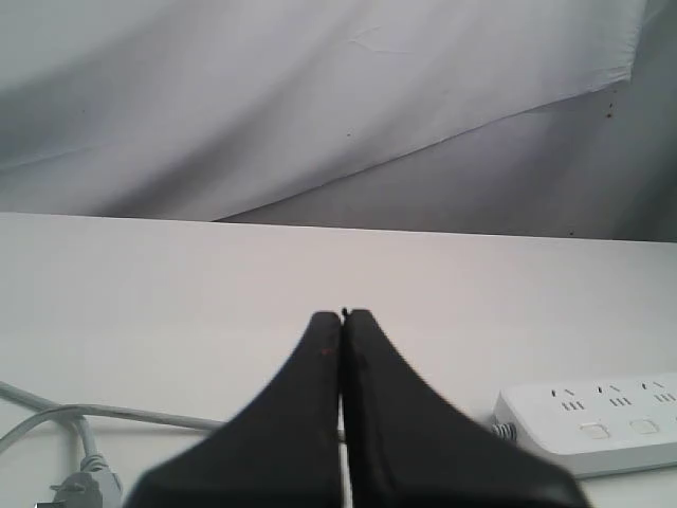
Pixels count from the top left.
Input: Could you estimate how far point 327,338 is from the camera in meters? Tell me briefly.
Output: It's about 0.100 metres away.
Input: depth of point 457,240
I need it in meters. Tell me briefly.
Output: About 0.720 metres.
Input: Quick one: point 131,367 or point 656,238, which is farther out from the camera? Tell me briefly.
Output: That would be point 656,238.
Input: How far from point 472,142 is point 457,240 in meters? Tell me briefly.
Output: Close to 0.248 metres.
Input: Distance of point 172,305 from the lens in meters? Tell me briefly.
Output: Around 0.505 metres.
